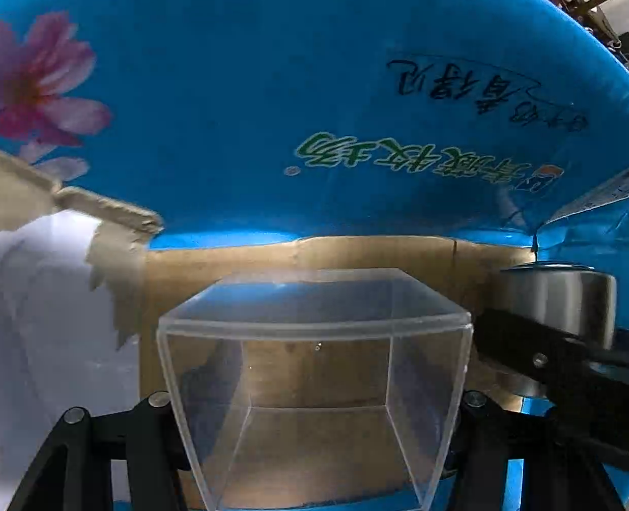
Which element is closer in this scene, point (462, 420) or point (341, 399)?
point (462, 420)

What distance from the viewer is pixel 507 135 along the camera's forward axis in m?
0.076

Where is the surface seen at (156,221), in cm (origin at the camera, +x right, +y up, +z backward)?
(-6.1, 1.3, -11.0)

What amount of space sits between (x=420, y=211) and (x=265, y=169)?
0.221 ft

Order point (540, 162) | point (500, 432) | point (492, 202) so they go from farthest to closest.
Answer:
point (492, 202) → point (540, 162) → point (500, 432)

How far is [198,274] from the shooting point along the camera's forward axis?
0.127 metres

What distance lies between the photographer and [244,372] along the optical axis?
13.5cm

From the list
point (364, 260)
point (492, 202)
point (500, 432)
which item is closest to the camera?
point (500, 432)

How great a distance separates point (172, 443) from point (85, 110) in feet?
0.287

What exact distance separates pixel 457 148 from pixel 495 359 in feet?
0.299

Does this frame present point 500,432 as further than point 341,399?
No

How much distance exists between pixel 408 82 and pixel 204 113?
4.8 centimetres

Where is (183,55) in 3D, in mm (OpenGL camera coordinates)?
(-26, 40, -49)

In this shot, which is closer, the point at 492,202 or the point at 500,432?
the point at 500,432

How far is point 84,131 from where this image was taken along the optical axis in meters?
0.060

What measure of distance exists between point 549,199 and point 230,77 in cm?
14.2

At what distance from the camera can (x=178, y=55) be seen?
1.90 inches

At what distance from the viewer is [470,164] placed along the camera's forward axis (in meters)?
0.091

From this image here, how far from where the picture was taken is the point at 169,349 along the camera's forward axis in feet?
0.219

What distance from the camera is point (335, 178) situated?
0.320ft

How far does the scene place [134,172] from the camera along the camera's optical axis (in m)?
0.082

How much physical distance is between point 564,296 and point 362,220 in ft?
0.305

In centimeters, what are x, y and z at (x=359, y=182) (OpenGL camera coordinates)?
(1.5, 2.4, -10.1)
